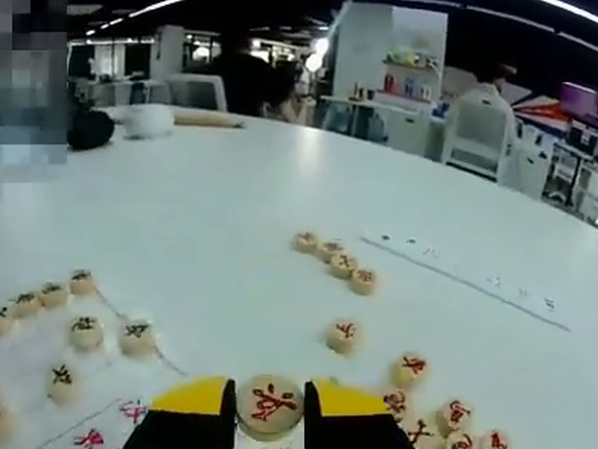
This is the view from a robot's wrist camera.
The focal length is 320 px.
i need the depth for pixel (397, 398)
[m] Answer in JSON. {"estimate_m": 0.176}
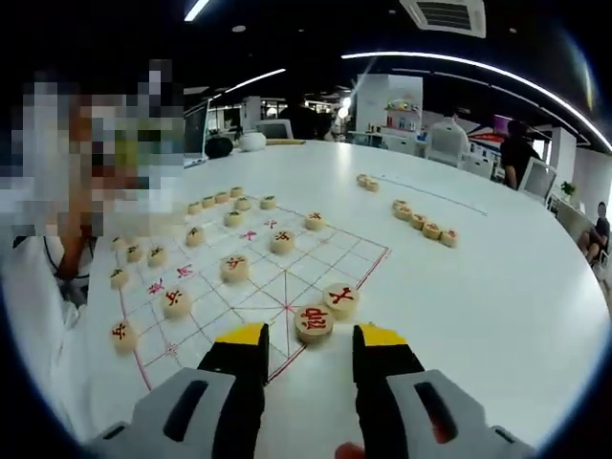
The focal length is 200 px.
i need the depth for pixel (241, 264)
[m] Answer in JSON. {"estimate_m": 0.173}
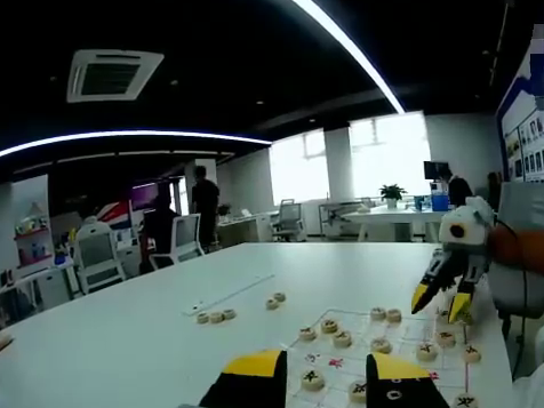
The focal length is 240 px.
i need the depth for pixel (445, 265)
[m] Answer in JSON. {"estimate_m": 0.286}
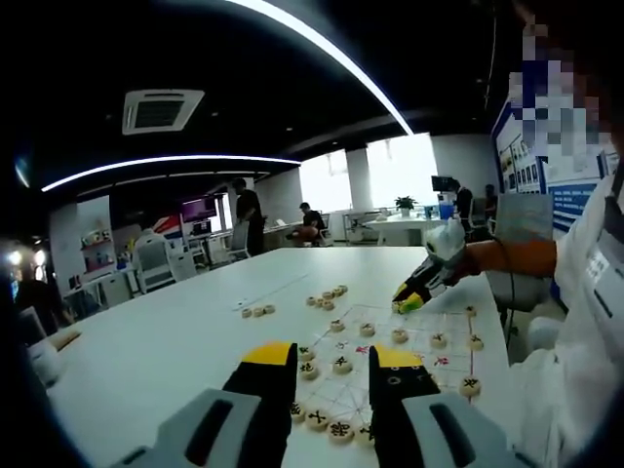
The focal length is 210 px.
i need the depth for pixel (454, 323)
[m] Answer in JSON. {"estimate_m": 0.299}
